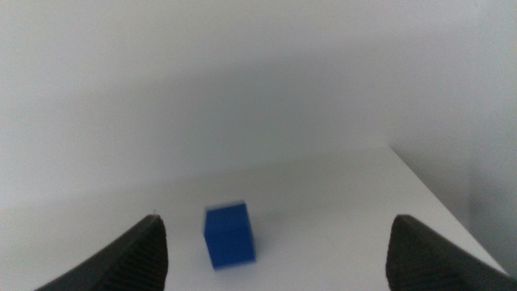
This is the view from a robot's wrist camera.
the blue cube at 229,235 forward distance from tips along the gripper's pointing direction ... 0.241 metres.
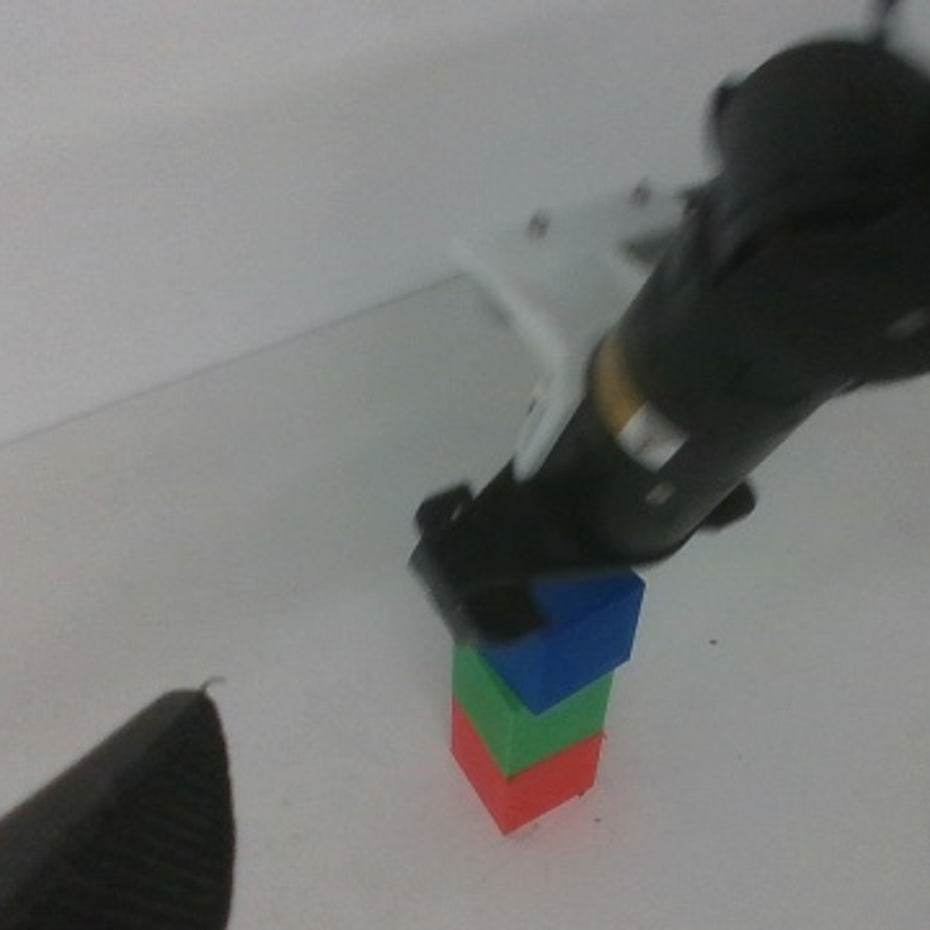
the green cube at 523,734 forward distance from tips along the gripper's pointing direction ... 0.303 metres.
